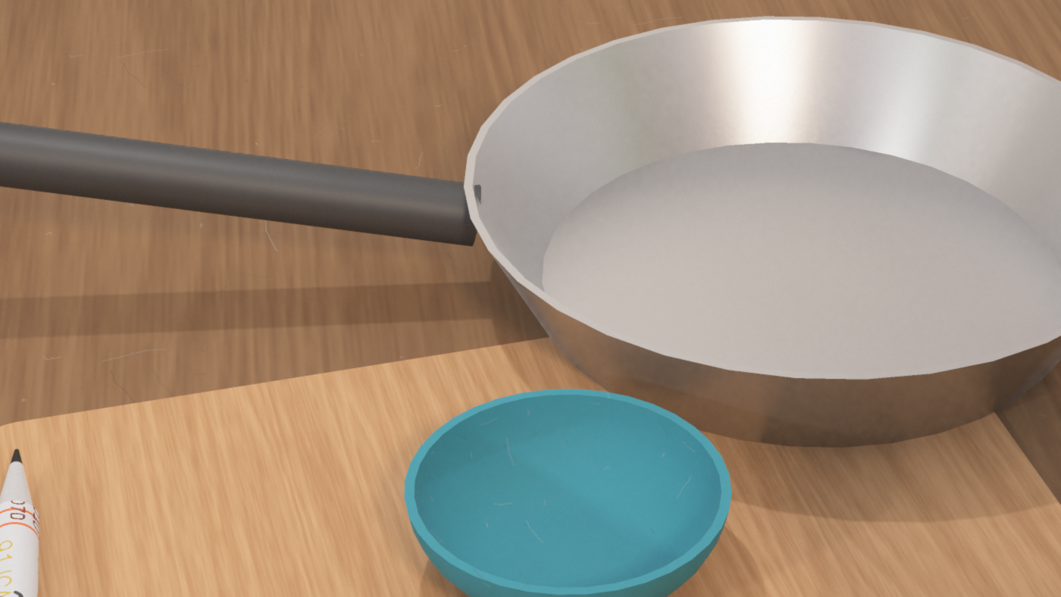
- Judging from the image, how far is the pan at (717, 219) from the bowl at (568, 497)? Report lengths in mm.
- About 174 millimeters, straight-line.
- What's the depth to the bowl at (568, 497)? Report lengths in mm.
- I'd say 742 millimeters.
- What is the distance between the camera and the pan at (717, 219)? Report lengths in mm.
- Roughly 878 millimeters from the viewpoint.
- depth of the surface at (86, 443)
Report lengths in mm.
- The camera is 775 millimeters from the surface at (86, 443).
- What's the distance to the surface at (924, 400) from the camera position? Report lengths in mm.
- Maybe 746 millimeters.
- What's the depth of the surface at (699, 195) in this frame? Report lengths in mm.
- Close to 892 millimeters.
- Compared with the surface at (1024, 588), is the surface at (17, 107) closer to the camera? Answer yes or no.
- no
